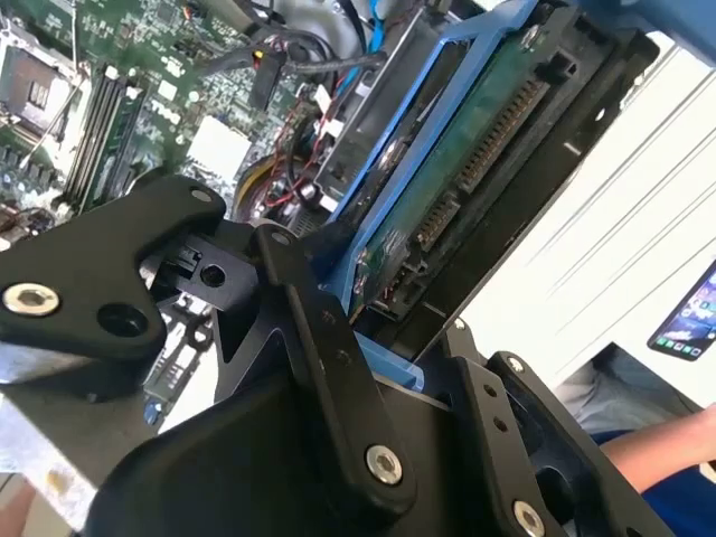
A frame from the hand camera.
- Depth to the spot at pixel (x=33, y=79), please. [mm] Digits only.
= 387
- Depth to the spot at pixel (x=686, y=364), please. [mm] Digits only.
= 657
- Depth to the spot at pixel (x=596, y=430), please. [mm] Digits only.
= 920
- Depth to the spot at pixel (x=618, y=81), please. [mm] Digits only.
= 99
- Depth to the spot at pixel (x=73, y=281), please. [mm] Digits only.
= 70
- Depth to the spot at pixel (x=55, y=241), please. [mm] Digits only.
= 75
